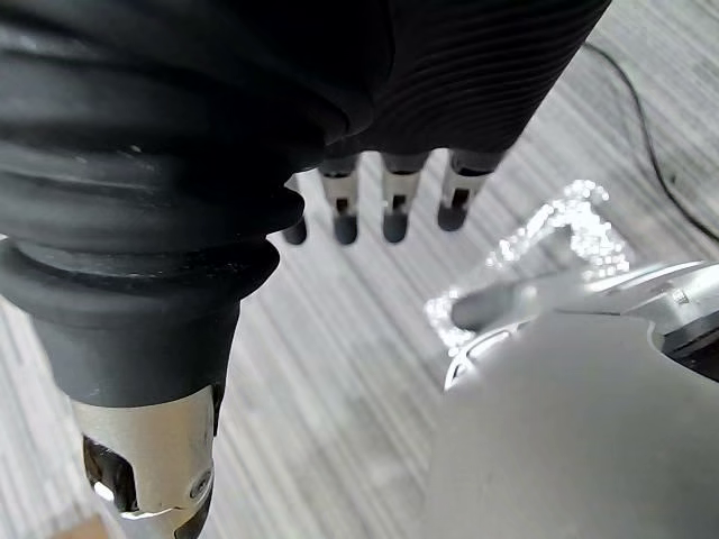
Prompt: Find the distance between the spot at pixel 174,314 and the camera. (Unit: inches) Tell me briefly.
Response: That's 2.1 in.

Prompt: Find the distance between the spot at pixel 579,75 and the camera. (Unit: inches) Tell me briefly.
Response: That's 21.6 in.

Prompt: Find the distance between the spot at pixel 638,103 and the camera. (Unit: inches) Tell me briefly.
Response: That's 20.2 in.

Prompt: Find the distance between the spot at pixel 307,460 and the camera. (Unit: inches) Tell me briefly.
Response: That's 26.5 in.

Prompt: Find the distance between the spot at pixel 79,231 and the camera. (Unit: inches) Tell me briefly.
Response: That's 1.7 in.

